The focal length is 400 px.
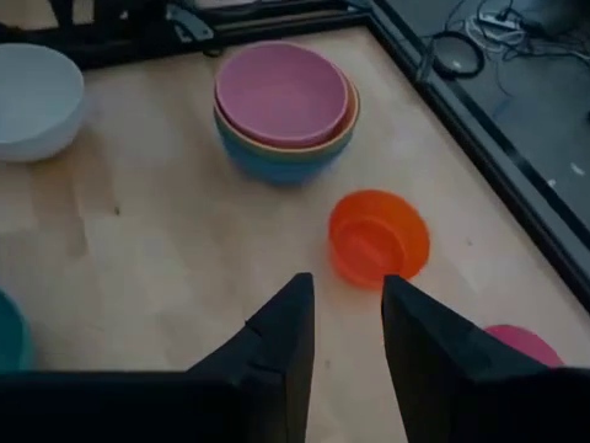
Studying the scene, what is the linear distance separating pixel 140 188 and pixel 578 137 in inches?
77.68

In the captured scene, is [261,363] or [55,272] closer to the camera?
[261,363]

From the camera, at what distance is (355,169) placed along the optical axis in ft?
1.788

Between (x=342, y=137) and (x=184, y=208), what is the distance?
202 mm

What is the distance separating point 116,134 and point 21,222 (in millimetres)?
152

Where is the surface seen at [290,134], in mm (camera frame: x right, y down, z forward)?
(-5, -93, 431)

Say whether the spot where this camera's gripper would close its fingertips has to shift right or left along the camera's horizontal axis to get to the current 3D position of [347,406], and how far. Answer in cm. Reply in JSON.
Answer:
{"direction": "right", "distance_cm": 3.9}

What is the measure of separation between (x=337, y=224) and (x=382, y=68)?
1.076 feet

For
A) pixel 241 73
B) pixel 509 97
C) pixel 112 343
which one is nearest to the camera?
pixel 112 343

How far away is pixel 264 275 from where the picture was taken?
451mm

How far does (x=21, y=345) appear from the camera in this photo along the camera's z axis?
0.347m

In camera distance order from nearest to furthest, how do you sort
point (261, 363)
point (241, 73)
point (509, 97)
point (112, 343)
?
point (261, 363) → point (112, 343) → point (241, 73) → point (509, 97)

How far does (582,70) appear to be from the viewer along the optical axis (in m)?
2.026

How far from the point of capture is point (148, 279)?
43.0 cm

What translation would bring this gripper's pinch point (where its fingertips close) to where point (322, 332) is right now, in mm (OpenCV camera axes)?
(17, 100, 318)

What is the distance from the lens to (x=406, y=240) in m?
0.478

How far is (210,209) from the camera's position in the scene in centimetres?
48.2

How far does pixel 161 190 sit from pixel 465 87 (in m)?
1.748

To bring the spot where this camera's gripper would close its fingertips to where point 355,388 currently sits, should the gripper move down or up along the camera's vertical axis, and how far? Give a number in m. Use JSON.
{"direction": "down", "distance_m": 0.150}

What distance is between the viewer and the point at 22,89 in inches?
18.03

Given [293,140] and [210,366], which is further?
[293,140]

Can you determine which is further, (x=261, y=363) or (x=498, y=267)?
(x=498, y=267)

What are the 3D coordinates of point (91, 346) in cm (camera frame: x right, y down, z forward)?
(-19.7, 12.1, 39.0)

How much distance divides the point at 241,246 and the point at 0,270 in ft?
0.812

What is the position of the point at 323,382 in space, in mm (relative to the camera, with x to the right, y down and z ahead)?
(29, 162, 402)

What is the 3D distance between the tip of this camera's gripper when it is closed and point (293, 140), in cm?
33.2

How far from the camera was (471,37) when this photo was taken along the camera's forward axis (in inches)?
80.22
